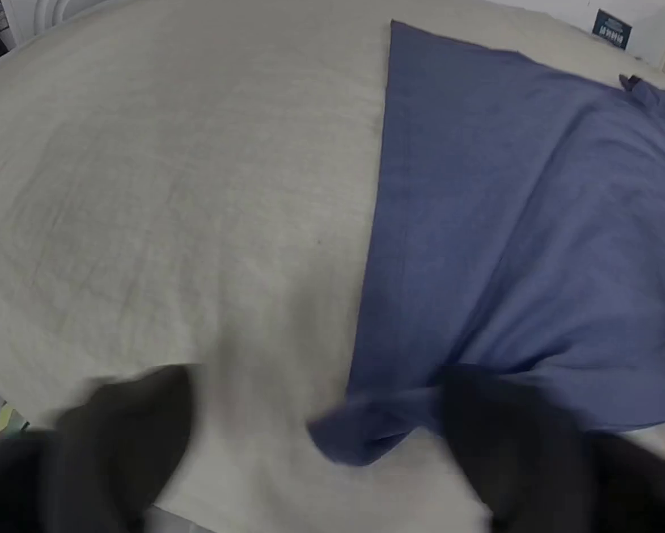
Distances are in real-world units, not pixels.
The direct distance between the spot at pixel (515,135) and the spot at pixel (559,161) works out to 4.8 centimetres.
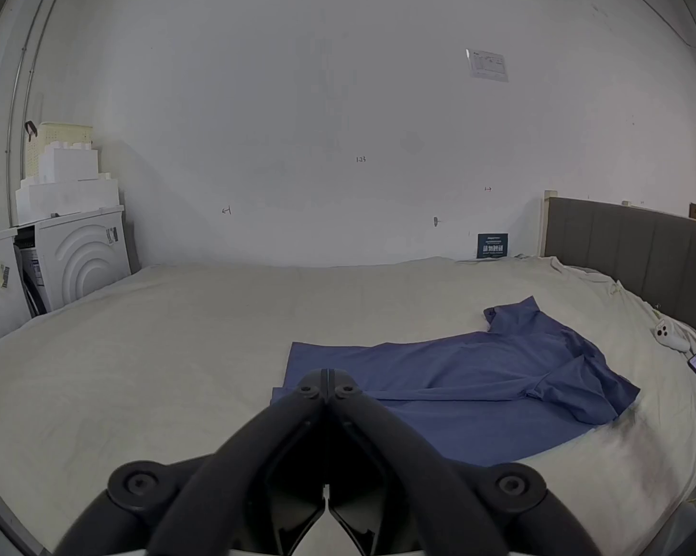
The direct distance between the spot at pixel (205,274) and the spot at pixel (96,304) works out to 46.5 centimetres.
